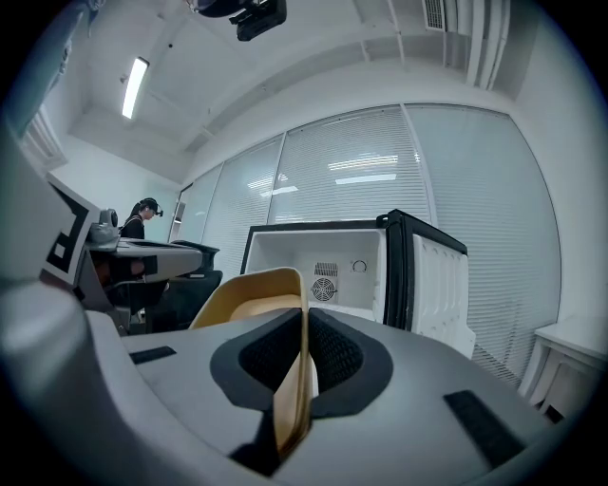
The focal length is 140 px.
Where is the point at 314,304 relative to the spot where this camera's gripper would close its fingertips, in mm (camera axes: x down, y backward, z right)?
(180, -393, 44)

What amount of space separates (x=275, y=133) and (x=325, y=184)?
35.82 inches

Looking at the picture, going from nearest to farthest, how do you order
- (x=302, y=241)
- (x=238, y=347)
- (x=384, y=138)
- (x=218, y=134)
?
(x=238, y=347) → (x=302, y=241) → (x=384, y=138) → (x=218, y=134)

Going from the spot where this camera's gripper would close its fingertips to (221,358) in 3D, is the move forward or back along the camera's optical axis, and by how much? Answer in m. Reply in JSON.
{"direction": "back", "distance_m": 0.062}

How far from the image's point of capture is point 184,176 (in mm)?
2617

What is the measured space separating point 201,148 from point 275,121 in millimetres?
2270

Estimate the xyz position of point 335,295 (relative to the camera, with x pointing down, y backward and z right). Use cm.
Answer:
(19.5, -48.6, 11.0)

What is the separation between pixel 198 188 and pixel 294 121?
77.13 inches

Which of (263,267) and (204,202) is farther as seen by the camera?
(204,202)

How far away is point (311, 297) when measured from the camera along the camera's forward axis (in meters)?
0.518

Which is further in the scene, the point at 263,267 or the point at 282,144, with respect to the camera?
the point at 282,144

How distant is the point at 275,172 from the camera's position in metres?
1.165

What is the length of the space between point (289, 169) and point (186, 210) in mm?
2253

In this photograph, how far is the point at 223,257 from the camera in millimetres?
1286

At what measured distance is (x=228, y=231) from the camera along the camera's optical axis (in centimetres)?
132.6

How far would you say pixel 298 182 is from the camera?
103.2cm

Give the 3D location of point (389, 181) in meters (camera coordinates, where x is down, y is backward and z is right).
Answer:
(-0.345, -0.737, 0.497)

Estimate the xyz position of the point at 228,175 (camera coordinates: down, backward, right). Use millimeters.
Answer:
(-819, -1586, -952)

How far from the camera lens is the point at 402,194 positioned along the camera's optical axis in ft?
2.282

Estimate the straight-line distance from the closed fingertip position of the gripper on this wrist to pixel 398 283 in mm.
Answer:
207

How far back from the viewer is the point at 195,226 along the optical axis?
1.775 meters

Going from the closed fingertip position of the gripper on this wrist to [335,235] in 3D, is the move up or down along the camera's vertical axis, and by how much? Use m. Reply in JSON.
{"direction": "up", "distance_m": 0.065}

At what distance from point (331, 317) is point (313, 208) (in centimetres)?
88.5

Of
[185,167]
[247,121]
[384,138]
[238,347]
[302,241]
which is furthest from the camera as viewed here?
[185,167]

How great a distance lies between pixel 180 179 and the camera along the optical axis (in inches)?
100.86

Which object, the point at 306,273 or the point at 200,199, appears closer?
the point at 306,273

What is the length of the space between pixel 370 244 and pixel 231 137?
2506mm
